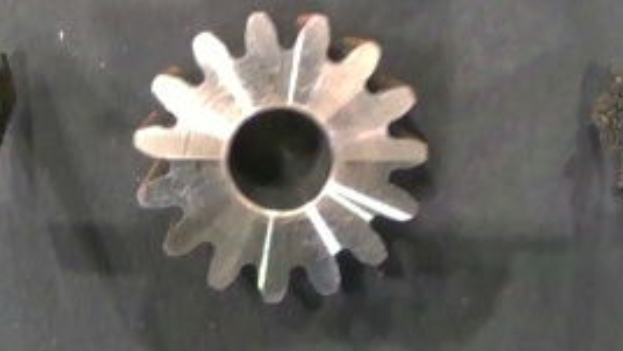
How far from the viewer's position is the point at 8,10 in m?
0.12

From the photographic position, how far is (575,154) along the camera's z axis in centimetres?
13.9

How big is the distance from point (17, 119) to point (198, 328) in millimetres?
50

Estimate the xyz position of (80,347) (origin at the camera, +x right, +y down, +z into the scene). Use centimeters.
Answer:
(-4.2, 3.1, 13.8)

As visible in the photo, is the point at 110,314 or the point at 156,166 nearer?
the point at 156,166

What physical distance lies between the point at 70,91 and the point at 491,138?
0.245 feet

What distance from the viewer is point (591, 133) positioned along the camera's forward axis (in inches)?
5.46

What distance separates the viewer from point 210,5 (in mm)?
127

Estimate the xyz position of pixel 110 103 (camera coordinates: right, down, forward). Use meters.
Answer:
(-0.035, -0.013, 0.129)

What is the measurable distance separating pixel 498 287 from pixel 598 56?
0.147ft

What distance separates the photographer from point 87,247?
134 mm

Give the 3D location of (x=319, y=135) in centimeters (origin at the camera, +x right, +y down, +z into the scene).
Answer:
(0.1, -0.6, 12.0)

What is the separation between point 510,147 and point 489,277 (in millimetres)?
24

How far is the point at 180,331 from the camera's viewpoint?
5.48 inches

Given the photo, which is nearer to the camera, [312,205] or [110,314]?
[312,205]

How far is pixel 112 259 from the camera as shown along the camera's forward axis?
0.443 ft

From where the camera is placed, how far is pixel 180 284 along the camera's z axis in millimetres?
137

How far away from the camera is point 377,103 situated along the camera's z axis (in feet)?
0.38

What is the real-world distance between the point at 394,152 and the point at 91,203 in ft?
0.18
